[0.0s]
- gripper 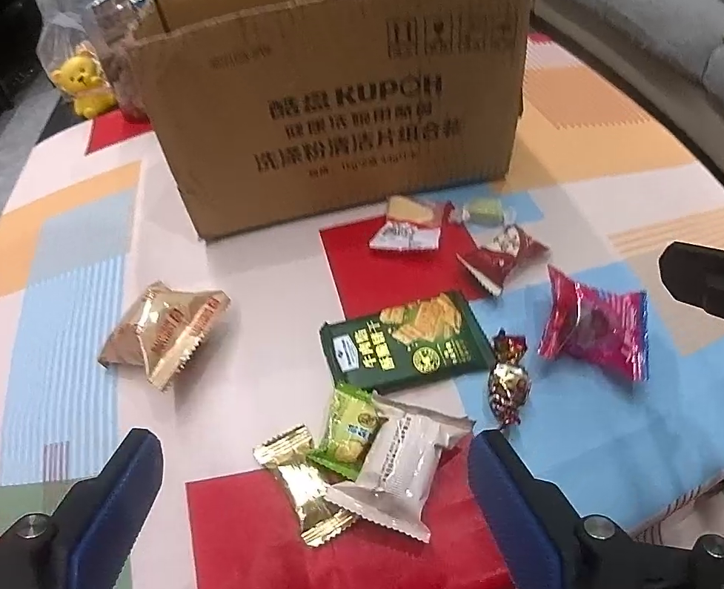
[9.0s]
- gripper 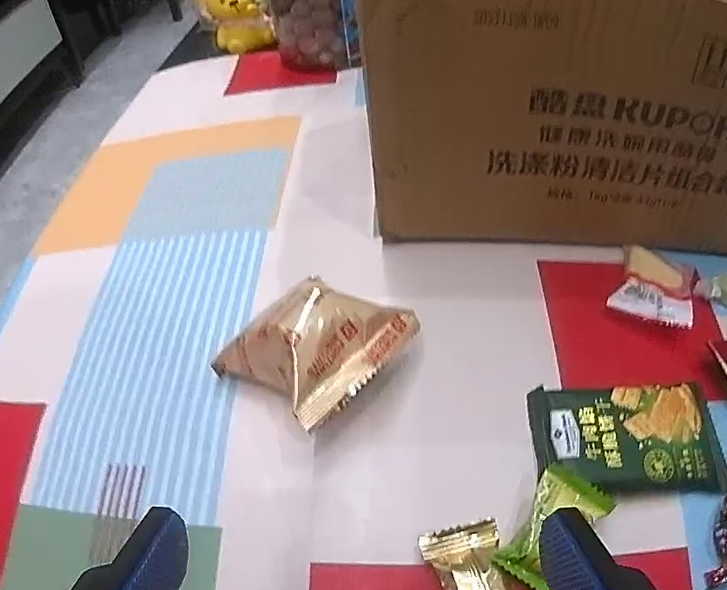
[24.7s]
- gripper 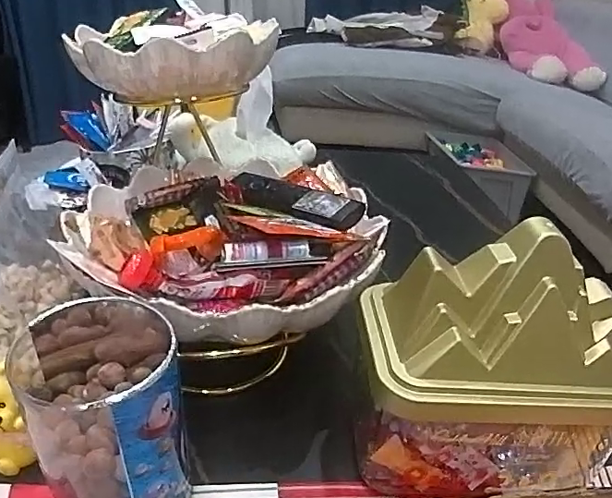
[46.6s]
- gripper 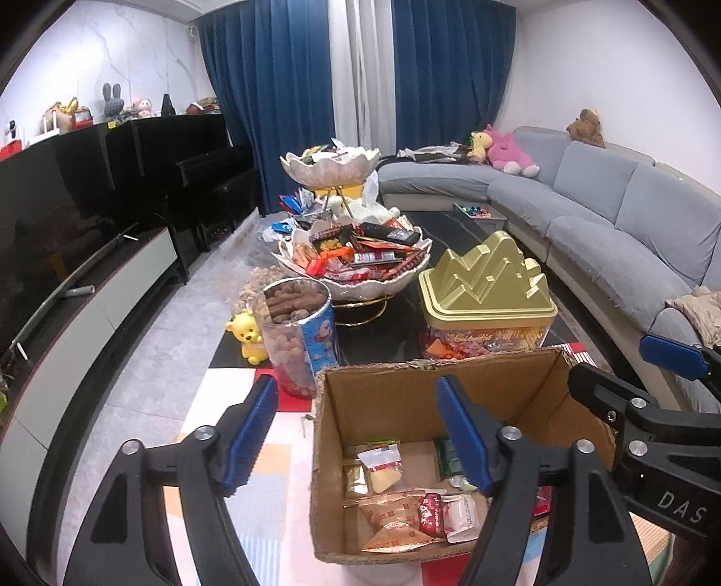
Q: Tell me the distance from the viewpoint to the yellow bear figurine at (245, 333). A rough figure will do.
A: About 40 cm
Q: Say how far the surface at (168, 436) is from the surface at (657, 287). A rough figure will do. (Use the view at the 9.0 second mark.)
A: About 24 cm
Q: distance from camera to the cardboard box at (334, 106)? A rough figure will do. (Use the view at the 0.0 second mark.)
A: About 24 cm
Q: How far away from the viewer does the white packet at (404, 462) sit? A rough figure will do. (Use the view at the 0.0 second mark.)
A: About 19 cm
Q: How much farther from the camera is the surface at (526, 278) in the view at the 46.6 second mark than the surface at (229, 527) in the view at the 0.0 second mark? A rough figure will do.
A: 13 cm
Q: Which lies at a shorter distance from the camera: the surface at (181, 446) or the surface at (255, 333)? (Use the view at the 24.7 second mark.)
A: The surface at (181, 446)
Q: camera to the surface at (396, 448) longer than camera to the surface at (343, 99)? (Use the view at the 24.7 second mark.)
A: No
